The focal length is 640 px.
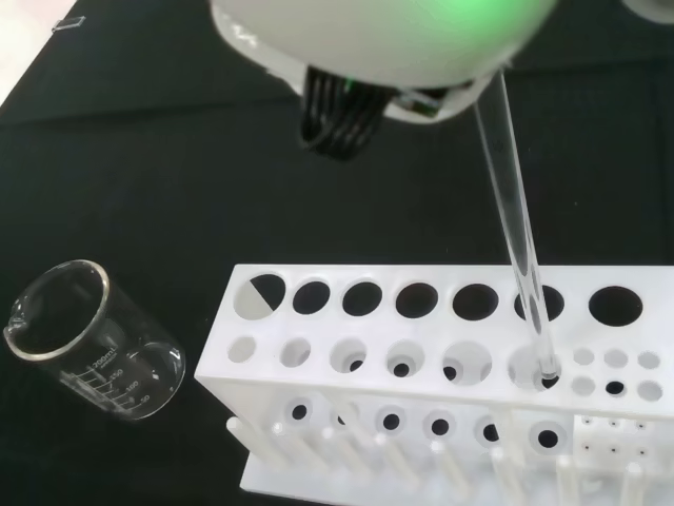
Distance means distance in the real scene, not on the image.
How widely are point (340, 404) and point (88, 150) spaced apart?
457 millimetres

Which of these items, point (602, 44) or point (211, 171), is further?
point (211, 171)

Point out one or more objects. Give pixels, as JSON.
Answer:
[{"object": "glass rod", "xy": [516, 226]}]

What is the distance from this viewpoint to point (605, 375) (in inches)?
10.68

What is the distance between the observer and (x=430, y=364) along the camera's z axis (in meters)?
0.30

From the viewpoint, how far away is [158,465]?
0.42m

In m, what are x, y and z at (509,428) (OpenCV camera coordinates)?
(0.079, 0.082, 0.302)

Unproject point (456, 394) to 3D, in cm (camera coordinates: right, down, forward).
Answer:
(5.1, 6.2, 28.4)

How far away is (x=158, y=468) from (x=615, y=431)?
274 mm

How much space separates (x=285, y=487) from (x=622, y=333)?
20.8 centimetres

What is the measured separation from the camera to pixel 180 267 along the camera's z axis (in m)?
0.52

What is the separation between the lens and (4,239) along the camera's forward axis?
24.13 inches

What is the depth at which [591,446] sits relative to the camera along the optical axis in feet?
1.07

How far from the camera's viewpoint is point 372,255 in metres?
0.47

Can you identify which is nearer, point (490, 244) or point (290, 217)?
point (490, 244)

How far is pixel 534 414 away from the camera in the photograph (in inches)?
13.85

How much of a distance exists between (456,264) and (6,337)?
287 mm

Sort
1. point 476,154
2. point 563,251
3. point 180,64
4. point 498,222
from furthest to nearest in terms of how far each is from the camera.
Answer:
point 180,64, point 476,154, point 498,222, point 563,251
